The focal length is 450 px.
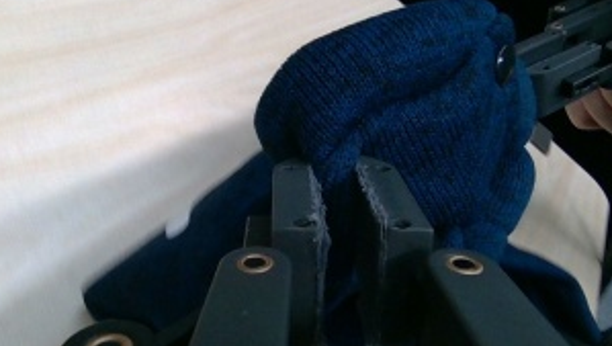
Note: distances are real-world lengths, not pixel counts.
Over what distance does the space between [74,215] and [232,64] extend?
13.9 centimetres

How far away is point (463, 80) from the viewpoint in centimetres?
13.6

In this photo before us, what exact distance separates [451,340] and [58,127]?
184mm

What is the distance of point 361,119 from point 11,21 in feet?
0.627

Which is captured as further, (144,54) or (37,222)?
(144,54)

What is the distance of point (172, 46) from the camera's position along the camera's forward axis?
25.5 centimetres

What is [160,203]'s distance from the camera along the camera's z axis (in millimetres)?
192

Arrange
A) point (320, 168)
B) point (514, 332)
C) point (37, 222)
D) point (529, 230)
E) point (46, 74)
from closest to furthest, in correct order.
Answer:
point (514, 332), point (320, 168), point (37, 222), point (46, 74), point (529, 230)

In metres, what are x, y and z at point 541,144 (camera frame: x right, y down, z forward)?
(0.219, -0.027, 0.418)

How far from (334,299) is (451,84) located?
74 mm

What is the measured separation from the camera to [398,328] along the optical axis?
84 mm

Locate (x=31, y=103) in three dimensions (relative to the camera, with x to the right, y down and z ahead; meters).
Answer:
(-0.120, -0.030, 0.189)

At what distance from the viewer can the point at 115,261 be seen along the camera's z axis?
0.550ft

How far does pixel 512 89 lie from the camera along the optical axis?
0.552ft

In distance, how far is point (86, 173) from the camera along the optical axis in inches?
7.21

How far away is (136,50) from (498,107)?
18.5 centimetres

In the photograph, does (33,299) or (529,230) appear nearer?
(33,299)

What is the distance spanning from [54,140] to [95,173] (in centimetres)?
2.2

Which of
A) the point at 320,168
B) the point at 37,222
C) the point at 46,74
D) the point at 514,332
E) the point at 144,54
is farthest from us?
the point at 144,54

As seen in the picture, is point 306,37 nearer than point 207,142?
No

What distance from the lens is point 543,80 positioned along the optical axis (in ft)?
0.629

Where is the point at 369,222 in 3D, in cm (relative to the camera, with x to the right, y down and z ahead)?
(1.2, 1.0, 8.7)

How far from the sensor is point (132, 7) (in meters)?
0.258
